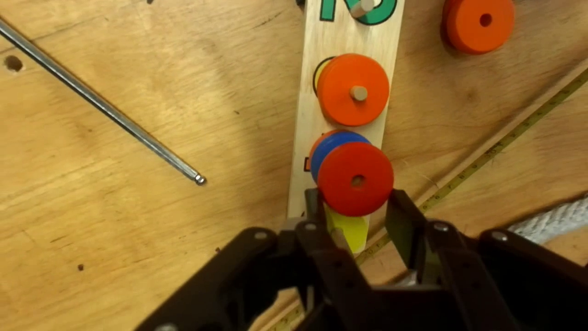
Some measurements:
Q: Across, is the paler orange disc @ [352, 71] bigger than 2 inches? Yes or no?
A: no
